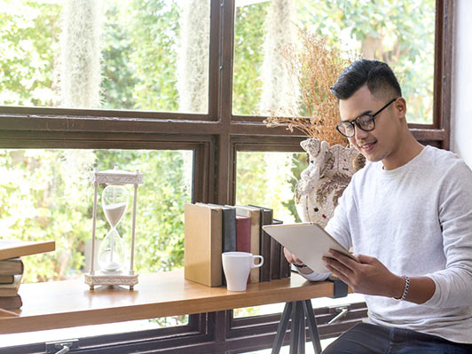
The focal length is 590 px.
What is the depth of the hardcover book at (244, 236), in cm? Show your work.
Edges: (243, 215), (243, 252)
Physical size ≈ 12.6 cm
Apparent size = 252 − 215 = 37 px
Distance from the camera = focal length × physical size / apparent size = 590 × 12.6 / 37 = 200.9 cm
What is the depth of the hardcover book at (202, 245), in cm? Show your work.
Edges: (203, 203), (202, 285)
Physical size ≈ 27.8 cm
Apparent size = √((203 − 202)² + (285 − 203)²) = 82 px
Distance from the camera = focal length × physical size / apparent size = 590 × 27.8 / 82 = 200.0 cm
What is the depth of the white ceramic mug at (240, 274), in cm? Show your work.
Edges: (221, 261), (263, 261)
Physical size ≈ 13.7 cm
Apparent size = 263 − 221 = 42 px
Distance from the camera = focal length × physical size / apparent size = 590 × 13.7 / 42 = 192.5 cm
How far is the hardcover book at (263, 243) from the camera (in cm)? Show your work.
Edges: (259, 206), (269, 280)
Physical size ≈ 26.6 cm
Apparent size = √((269 − 259)² + (280 − 206)²) = 75 px
Distance from the camera = focal length × physical size / apparent size = 590 × 26.6 / 75 = 209.3 cm
